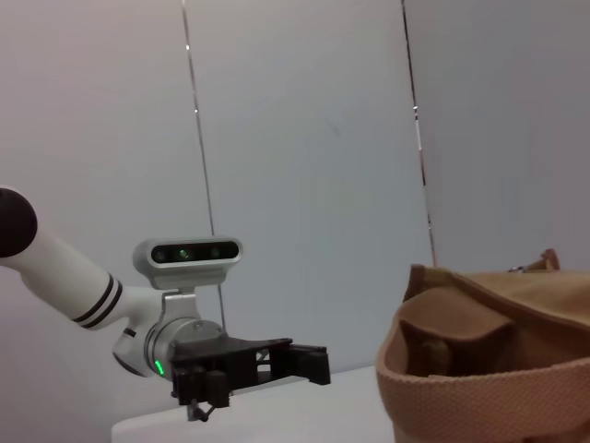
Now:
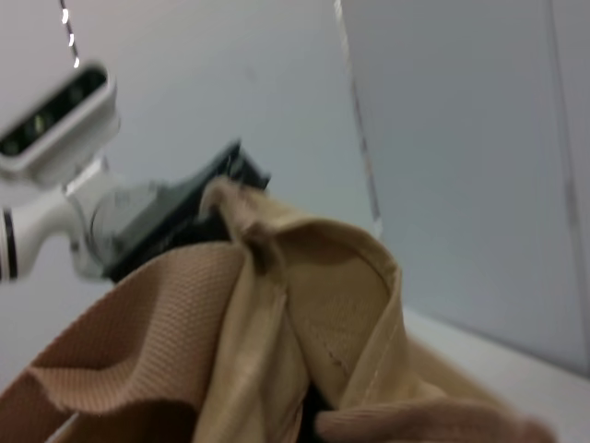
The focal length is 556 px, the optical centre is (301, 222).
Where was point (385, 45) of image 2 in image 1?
[468, 109]
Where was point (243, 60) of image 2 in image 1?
[339, 112]
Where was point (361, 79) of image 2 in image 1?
[441, 138]
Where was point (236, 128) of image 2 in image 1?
[325, 169]
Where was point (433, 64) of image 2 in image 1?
[514, 125]
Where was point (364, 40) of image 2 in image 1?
[448, 104]
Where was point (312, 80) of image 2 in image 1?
[396, 136]
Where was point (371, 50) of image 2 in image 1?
[454, 112]
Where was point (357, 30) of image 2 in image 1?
[441, 96]
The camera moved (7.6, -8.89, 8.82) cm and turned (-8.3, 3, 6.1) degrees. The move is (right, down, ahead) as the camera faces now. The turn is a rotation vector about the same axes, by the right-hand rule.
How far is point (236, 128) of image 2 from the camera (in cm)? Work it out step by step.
Match in image 1: (325, 169)
Lens distortion: small
Corrected for the turn = (325, 169) rotated by (8.3, -3, -6.1) degrees = (286, 85)
Shift in x = 286 - 236 = 50 px
Pixels from centre = 286 - 301 = -15 px
Depth = (focal length * move right - pixels from centre * move ahead) / shift = (556 * 7.6 - (-15) * 8.82) / 50 = (4225.6 - (-132.3)) / 50 = 4357.9 / 50 = 87.2 cm
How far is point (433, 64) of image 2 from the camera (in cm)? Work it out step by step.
Match in image 1: (514, 125)
Lens distortion: small
Corrected for the turn = (514, 125) rotated by (8.3, -3, -6.1) degrees = (473, 21)
Shift in y = 21 - 64 = -43 px
Pixels from centre = 21 - 222 = -201 px
Depth = (focal length * move down - pixels from centre * move ahead) / shift = (556 * (-8.89) - (-201) * 8.82) / (-43) = (-4942.84 - (-1772.82)) / (-43) = -3170.02 / (-43) = 73.7 cm
